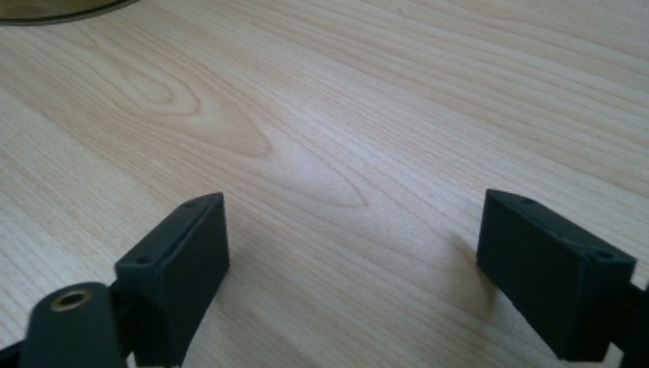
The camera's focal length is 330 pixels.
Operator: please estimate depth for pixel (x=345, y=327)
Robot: 9.3 centimeters.
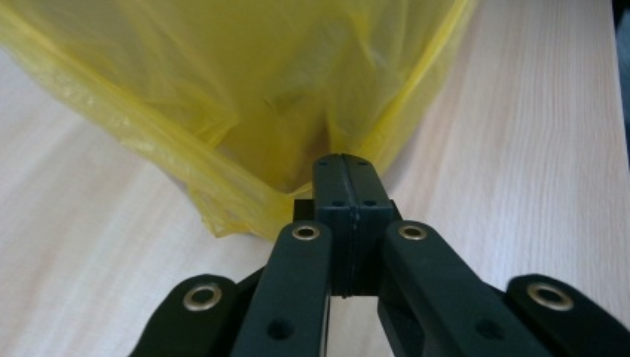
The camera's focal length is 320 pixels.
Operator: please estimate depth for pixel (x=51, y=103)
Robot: 24.9 centimeters.
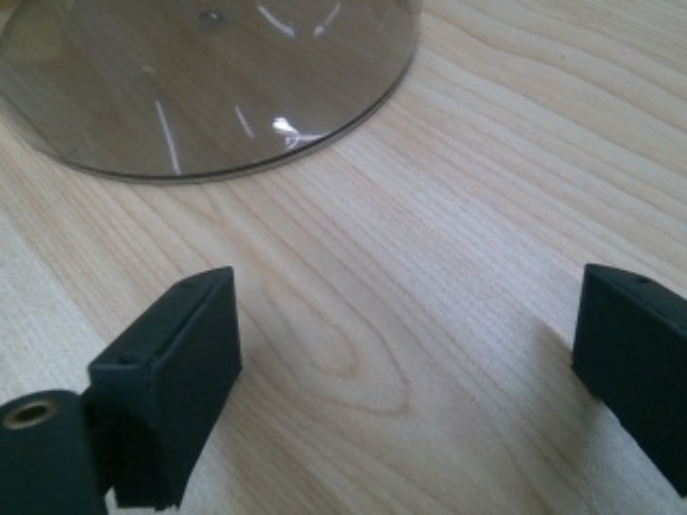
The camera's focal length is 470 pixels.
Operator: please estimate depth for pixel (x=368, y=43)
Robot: 15.4 centimeters.
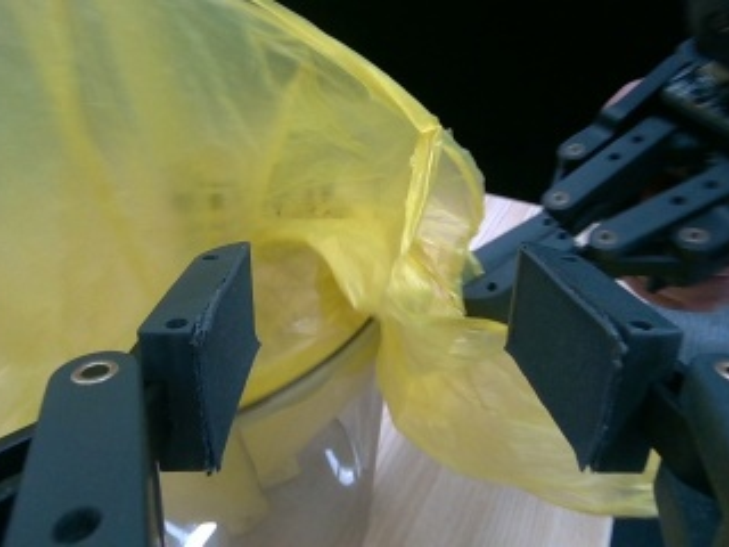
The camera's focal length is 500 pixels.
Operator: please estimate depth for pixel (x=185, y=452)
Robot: 7.5 centimeters.
